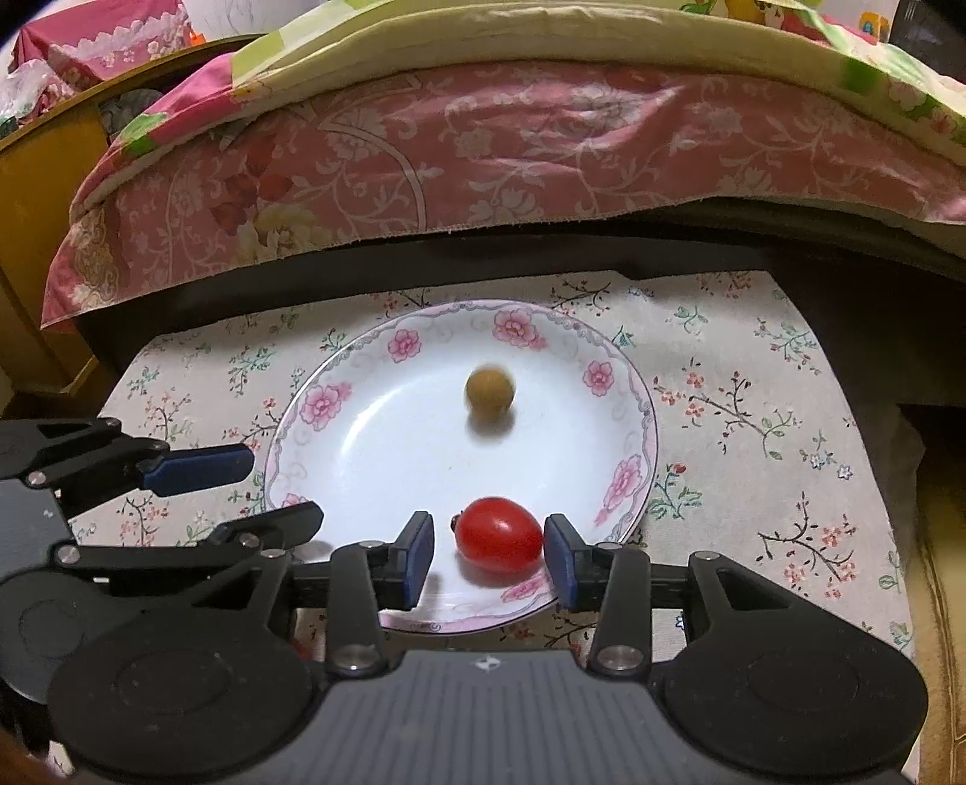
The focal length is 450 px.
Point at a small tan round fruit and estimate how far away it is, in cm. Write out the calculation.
Pixel: (489, 390)
Edge pixels: (489, 366), (489, 422)
Apparent size = 422 - 366 = 56 px
Actual size ≈ 2.8 cm
Distance = focal length · actual size / apparent size = 450 · 2.8 / 56 = 22.5 cm
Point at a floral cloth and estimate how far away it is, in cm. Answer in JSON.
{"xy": [754, 410], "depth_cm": 21.3}
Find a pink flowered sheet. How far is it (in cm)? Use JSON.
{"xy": [484, 157], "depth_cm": 24.3}
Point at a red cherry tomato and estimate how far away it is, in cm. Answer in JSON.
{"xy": [499, 535], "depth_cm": 15.6}
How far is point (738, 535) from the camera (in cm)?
17.4
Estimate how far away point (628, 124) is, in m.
0.21
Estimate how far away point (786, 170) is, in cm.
20.8
